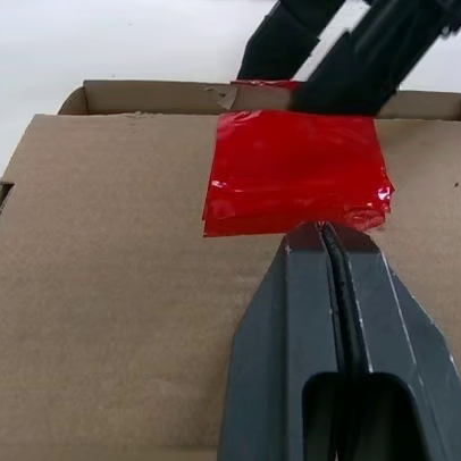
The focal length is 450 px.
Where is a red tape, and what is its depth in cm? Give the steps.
Pixel: (287, 169)
Opposite edges: (211, 174), (384, 167)
Size in the image = √((384 - 211)² + (174 - 167)²) = 173 px
Real size ≈ 4.8 cm
Distance = focal length · real size / size in the image = 450 · 4.8 / 173 = 12.5 cm
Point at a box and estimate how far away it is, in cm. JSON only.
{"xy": [81, 328], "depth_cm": 9.2}
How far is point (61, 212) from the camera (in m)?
0.11
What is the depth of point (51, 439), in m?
0.08
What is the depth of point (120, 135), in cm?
13.2
